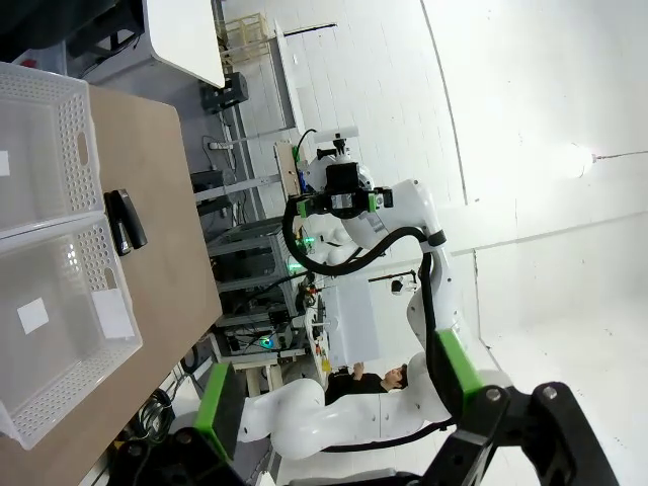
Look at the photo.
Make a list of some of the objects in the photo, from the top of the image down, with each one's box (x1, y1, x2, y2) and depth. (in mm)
white table: [143, 0, 225, 87], 964 mm
white table: [208, 20, 306, 150], 2971 mm
white plastic basket: [0, 63, 103, 238], 438 mm
black stapler: [104, 189, 148, 256], 595 mm
white plastic basket: [0, 215, 142, 450], 439 mm
gray metal frame: [208, 217, 297, 316], 2698 mm
white table: [304, 308, 330, 387], 2631 mm

